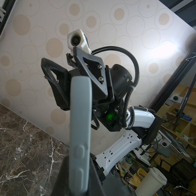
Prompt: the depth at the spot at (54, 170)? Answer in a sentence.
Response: Looking through the camera, the spot at (54, 170) is about 475 mm away.

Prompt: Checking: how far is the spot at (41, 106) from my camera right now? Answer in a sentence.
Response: From the viewpoint of this photo, the spot at (41, 106) is 693 mm away.

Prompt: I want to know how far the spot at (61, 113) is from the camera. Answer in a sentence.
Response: The range from the camera to the spot at (61, 113) is 723 mm.

